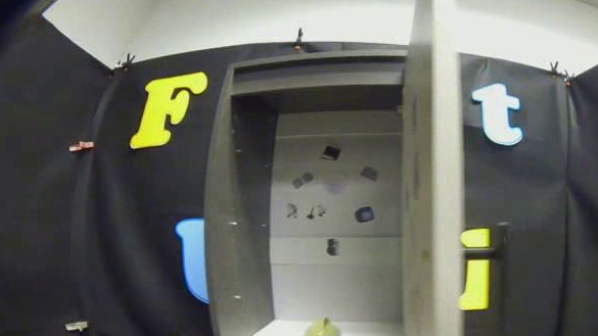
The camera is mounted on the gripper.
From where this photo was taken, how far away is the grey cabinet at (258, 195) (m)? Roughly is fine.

0.79 m

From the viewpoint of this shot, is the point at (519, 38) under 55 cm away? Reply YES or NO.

NO

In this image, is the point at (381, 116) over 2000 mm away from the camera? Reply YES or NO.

NO

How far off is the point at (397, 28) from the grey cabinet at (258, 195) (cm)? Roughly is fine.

95 cm

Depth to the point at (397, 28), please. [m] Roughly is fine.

1.22 m

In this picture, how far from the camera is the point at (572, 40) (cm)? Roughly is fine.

108 cm

